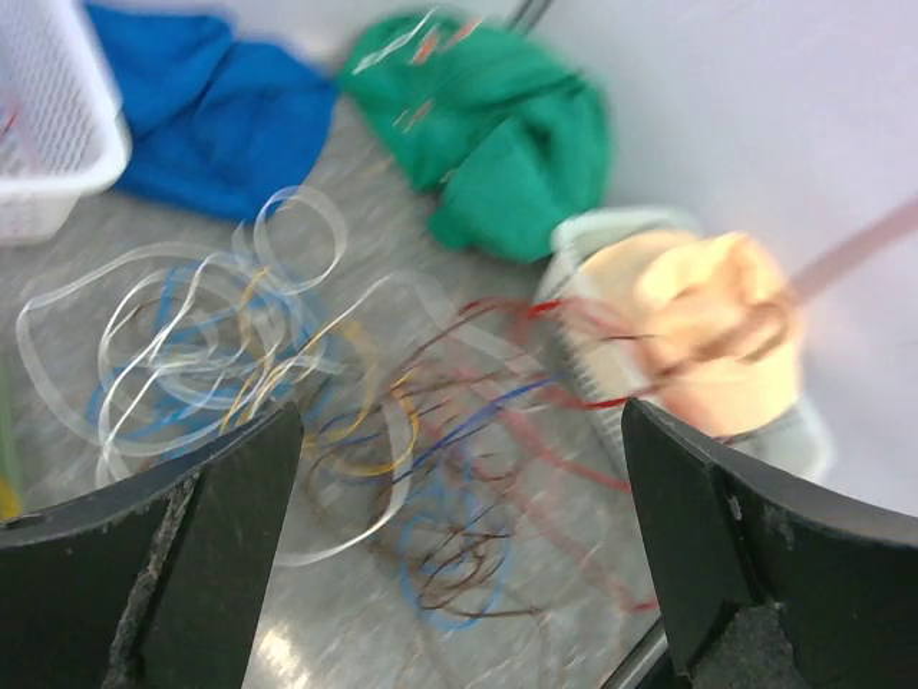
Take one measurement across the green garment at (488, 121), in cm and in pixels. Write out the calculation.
Real size: about 20.7 cm
Endpoints: (408, 173), (570, 70)
Size in pixels = sqrt((570 - 408)^2 + (173 - 70)^2) = 192 px
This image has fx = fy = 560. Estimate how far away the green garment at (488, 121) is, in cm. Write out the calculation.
Distance = focal length * real size / size in pixels = 560 * 20.7 / 192 = 60.4 cm
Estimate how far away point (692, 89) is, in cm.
66.5
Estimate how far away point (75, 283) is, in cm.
39.8
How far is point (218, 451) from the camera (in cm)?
10.8
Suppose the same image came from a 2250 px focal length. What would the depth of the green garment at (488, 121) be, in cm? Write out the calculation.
Distance = focal length * real size / size in pixels = 2250 * 20.7 / 192 = 242.6 cm
